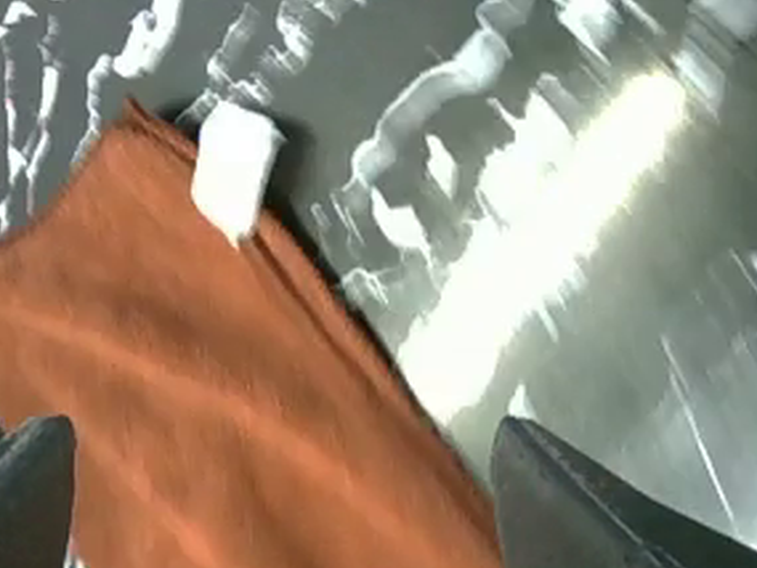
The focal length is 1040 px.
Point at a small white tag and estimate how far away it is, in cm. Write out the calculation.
Pixel: (237, 136)
Edges: (215, 226), (247, 111)
Size in the image = √((247 − 215)² + (226 − 111)²) = 119 px
True size ≈ 3.5 cm
Distance = focal length × true size / size in the image = 1040 × 3.5 / 119 = 30.6 cm
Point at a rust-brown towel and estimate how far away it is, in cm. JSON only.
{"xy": [285, 540], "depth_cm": 31.5}
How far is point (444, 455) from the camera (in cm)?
28.4
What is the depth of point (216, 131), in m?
0.304
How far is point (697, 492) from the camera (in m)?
0.246
